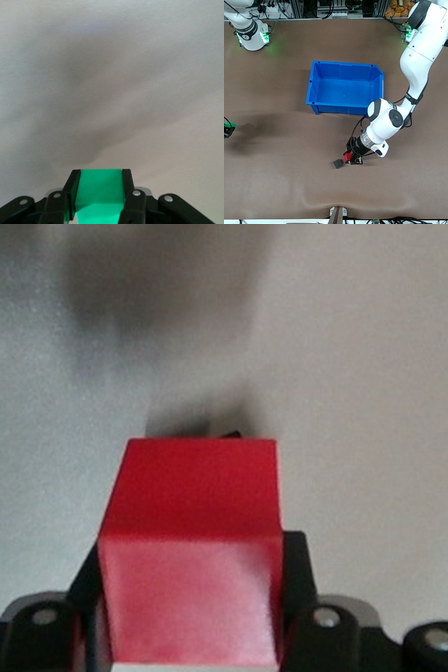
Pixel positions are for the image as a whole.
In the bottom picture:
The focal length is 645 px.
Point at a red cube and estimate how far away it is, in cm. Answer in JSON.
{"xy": [193, 548], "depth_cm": 12.3}
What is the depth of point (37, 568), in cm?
23.0
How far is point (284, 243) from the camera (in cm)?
15.6
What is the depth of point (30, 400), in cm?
17.2
